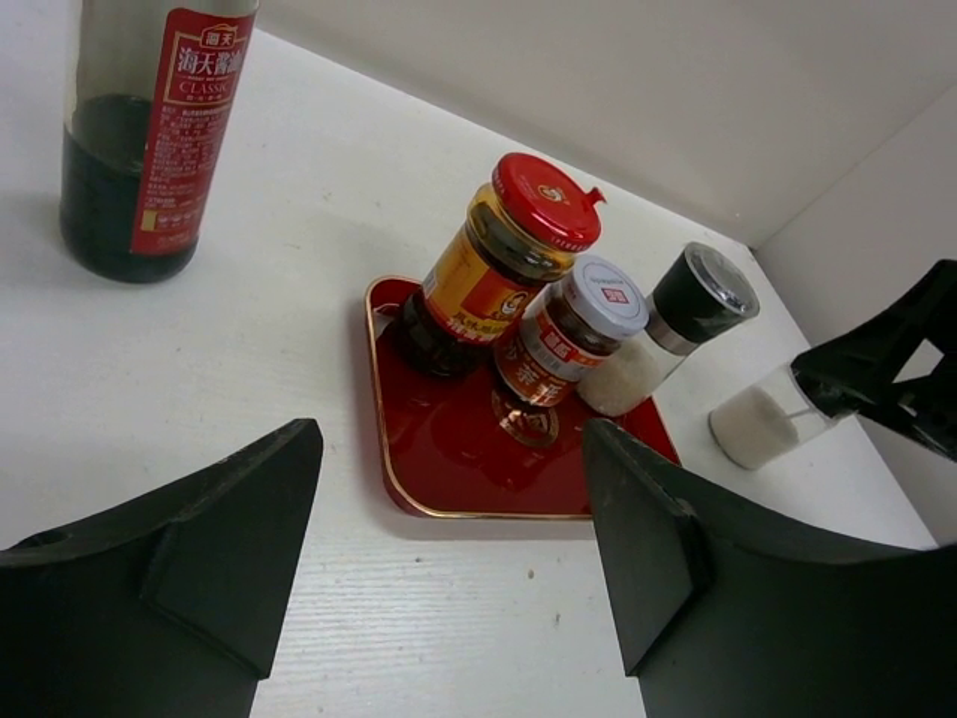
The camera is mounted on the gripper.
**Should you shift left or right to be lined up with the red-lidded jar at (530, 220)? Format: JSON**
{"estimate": "right"}

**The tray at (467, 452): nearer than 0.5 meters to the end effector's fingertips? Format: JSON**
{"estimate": true}

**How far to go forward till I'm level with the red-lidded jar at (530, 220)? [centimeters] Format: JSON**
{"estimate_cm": 15.3}

